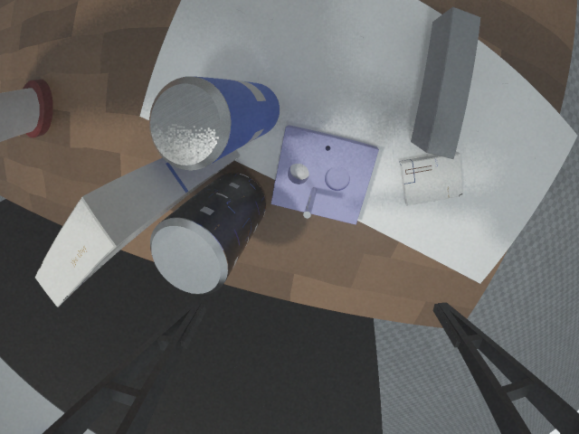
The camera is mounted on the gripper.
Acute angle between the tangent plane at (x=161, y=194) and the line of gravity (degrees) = 0
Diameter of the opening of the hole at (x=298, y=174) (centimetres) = 2
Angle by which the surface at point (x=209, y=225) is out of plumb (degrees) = 1
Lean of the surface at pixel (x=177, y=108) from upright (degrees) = 90
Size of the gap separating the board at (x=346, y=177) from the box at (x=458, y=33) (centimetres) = 3
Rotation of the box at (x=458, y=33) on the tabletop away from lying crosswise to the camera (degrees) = 84
